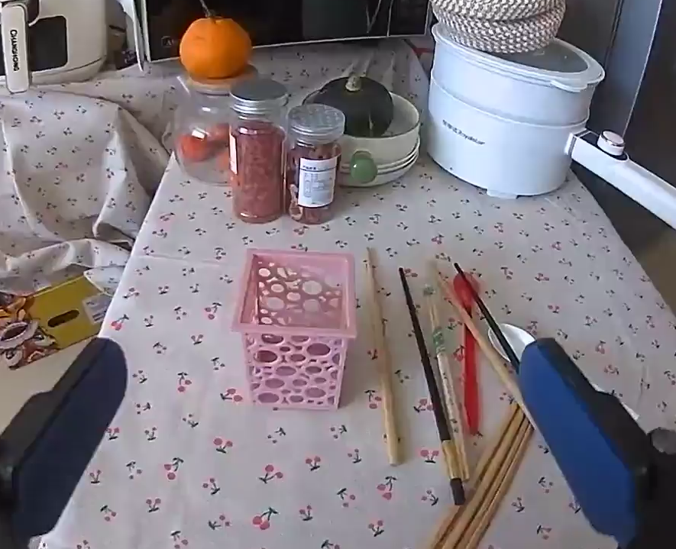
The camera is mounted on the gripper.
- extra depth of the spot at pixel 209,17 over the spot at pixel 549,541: 0.181 m
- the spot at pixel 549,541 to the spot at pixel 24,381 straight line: 0.769 m
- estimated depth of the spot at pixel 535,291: 0.463 m
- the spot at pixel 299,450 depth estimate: 0.327 m
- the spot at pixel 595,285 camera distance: 0.472 m
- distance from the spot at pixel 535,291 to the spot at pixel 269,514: 0.337 m
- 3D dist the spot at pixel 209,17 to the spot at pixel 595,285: 0.529 m
